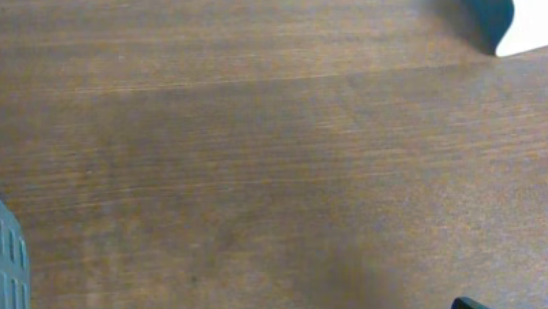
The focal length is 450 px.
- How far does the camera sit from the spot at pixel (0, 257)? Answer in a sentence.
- The camera is separated from the spot at pixel (0, 257) by 0.269 metres.
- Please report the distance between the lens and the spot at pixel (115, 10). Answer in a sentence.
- The camera depth at the spot at pixel (115, 10) is 0.442 metres.
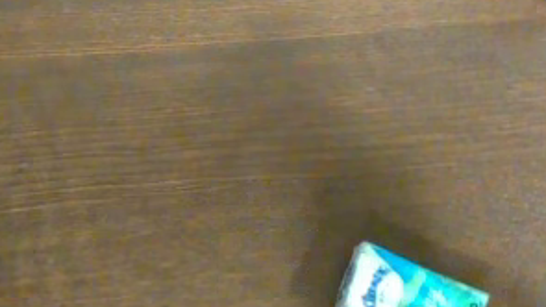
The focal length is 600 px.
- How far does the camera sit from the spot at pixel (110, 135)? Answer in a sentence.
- The camera is separated from the spot at pixel (110, 135) by 0.387 metres.
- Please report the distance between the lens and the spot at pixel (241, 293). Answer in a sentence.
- The camera depth at the spot at pixel (241, 293) is 0.359 metres.
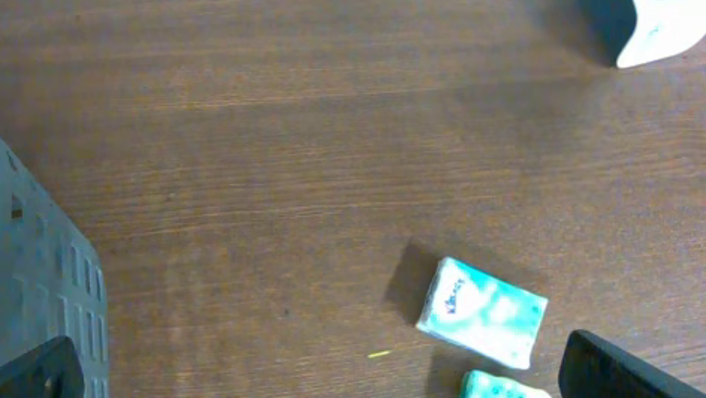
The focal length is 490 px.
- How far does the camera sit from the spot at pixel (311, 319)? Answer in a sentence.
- The camera is separated from the spot at pixel (311, 319) by 0.354 metres.
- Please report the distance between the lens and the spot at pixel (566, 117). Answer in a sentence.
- The camera depth at the spot at pixel (566, 117) is 0.436 metres.
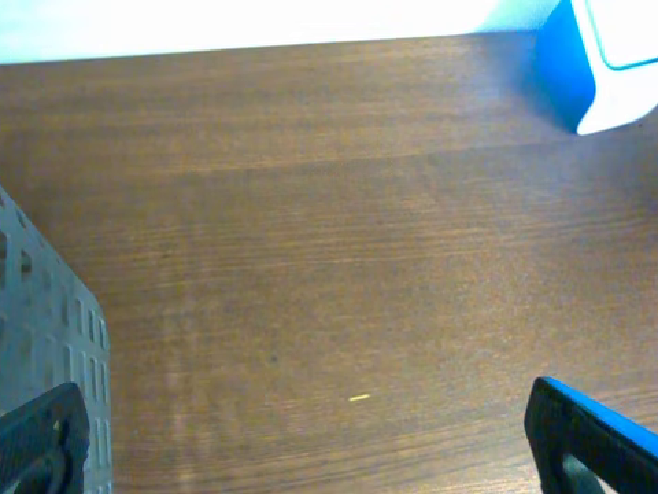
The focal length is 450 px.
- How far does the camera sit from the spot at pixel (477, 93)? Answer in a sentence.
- The camera is separated from the spot at pixel (477, 93) by 0.469 metres.
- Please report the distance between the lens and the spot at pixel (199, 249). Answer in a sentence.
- The camera depth at the spot at pixel (199, 249) is 0.382 metres.
